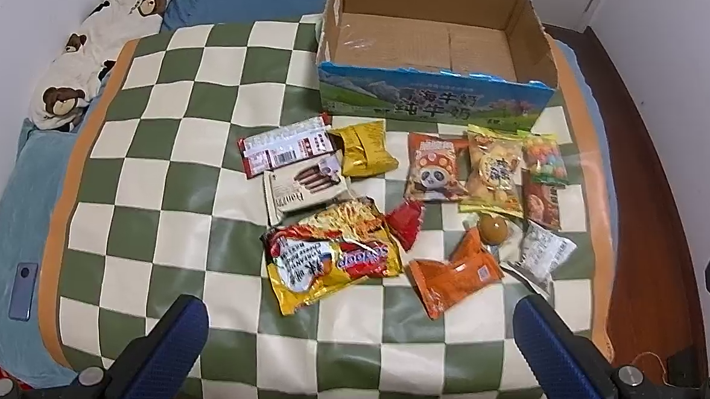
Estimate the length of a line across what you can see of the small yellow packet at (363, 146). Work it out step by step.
Physical size ≈ 6.7 cm
Endpoints: (356, 124), (372, 175)
Size in the image = √((372 − 356)² + (175 − 124)²) = 53 px
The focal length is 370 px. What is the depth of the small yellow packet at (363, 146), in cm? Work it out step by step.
Depth = focal length × physical size / size in the image = 370 × 6.7 / 53 = 46.8 cm
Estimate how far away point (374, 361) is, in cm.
36.4
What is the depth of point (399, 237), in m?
0.424
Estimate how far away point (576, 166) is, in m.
0.473
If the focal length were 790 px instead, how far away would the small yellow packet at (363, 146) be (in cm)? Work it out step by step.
Depth = focal length × physical size / size in the image = 790 × 6.7 / 53 = 99.9 cm
